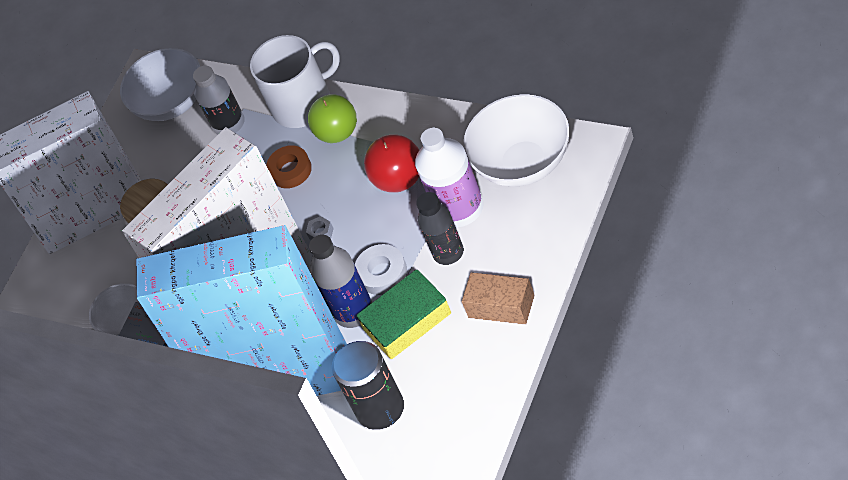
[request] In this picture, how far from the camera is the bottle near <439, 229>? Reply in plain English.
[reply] 8.8 feet.
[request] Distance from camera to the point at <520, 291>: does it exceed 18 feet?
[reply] No
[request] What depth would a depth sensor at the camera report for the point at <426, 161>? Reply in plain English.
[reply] About 8.8 feet.
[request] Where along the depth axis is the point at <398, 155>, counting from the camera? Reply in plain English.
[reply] That's 9.1 feet.
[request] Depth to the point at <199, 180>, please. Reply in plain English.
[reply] It's about 8.3 feet away.
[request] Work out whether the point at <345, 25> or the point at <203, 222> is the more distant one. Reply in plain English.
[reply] The point at <345, 25> is further.
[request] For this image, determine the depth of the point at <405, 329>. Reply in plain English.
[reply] It's 8.7 feet away.
